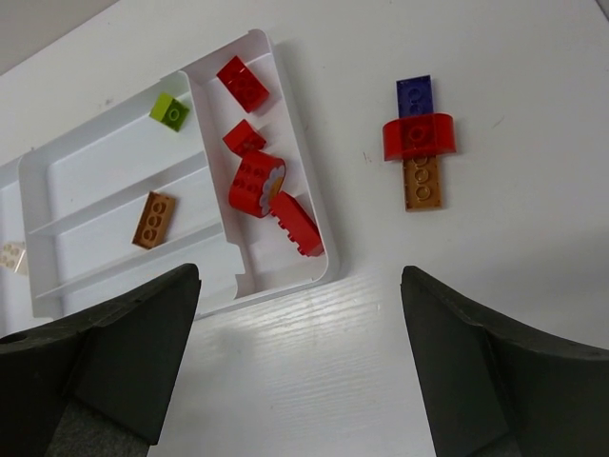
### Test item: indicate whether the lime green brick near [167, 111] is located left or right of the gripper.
left

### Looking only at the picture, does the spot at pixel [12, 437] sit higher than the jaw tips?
no

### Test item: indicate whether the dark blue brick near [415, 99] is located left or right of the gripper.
right

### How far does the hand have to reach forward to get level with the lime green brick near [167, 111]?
28.5 centimeters

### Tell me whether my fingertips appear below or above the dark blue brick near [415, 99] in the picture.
below

